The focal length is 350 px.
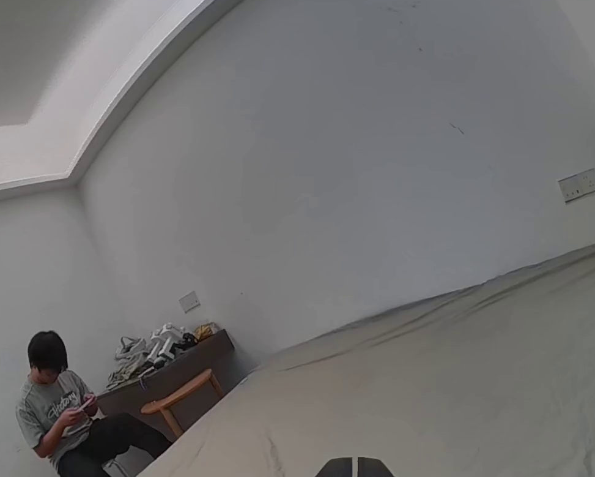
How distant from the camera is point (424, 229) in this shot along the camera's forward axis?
56.40 inches

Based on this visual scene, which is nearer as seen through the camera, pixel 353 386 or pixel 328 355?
pixel 353 386

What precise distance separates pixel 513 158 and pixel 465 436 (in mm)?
1152

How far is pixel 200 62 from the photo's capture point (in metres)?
1.873

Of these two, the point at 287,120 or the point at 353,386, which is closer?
the point at 353,386

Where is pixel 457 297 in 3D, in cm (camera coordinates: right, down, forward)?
(65.0, 22.6, 129.2)

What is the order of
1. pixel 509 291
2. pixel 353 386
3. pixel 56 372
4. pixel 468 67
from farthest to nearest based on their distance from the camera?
pixel 56 372, pixel 468 67, pixel 509 291, pixel 353 386

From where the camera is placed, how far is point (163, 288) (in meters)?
2.290

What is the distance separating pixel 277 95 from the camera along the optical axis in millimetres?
1674

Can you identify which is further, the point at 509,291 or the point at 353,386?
the point at 509,291

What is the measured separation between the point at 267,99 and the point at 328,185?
1.819 ft

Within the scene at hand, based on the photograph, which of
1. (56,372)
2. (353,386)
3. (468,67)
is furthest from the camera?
(56,372)

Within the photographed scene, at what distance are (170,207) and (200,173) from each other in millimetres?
336

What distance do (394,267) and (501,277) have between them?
0.478 metres

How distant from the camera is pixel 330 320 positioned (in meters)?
1.715

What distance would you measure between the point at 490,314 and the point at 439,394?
1.403ft

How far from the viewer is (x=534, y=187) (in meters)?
1.184

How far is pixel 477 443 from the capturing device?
0.460 metres

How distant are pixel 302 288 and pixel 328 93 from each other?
963mm

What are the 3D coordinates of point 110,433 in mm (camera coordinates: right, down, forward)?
(-1030, 940, 1473)

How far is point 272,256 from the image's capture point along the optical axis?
182.0 centimetres

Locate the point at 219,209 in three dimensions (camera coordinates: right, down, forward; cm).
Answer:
(-43.4, -17.2, 193.6)

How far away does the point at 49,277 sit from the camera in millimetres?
2167
